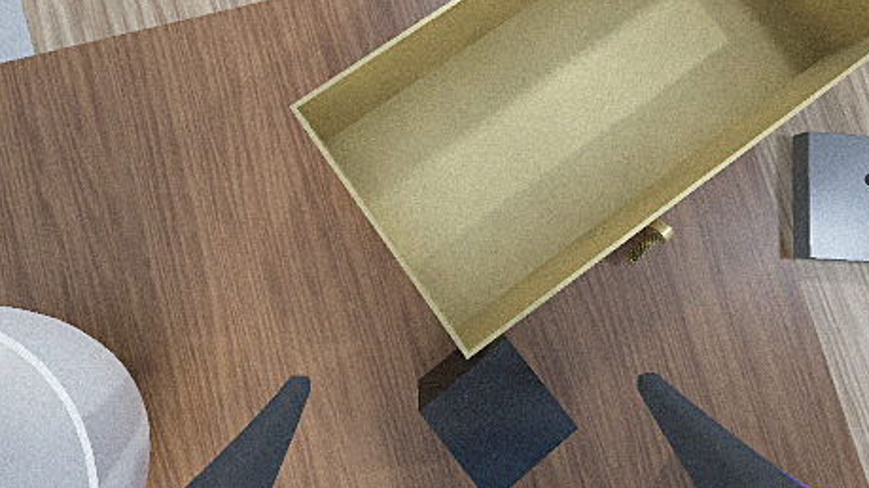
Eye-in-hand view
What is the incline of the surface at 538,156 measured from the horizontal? 0°
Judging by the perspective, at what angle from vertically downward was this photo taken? 3°
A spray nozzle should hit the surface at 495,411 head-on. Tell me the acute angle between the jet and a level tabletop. 90°
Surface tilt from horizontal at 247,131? 0°
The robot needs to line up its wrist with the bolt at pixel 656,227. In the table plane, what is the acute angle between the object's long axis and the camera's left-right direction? 42°
